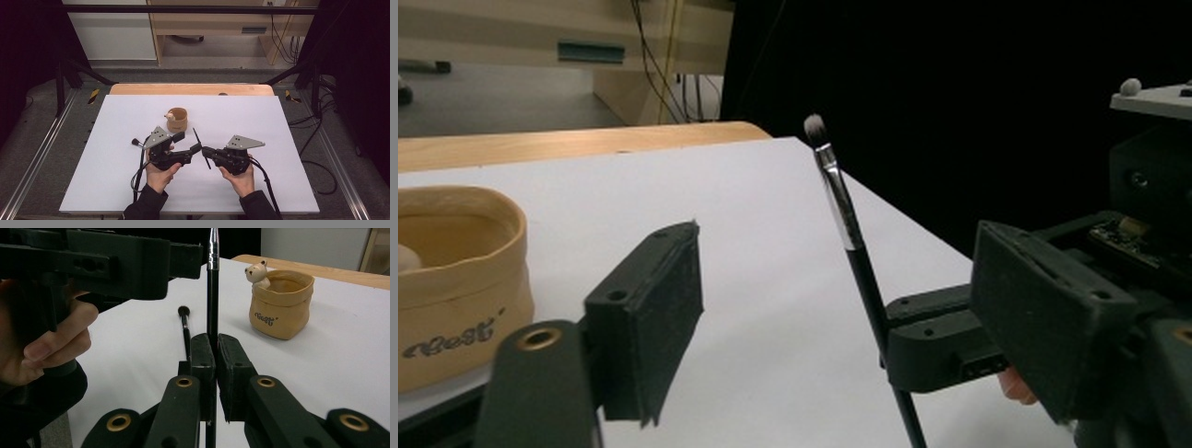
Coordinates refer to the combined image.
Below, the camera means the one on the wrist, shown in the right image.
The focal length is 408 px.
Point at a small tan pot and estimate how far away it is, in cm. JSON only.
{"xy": [454, 280], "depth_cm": 17.8}
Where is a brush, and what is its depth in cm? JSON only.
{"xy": [839, 197], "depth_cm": 10.4}
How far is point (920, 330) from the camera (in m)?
0.125
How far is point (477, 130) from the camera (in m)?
1.424
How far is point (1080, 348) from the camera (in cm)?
6.7
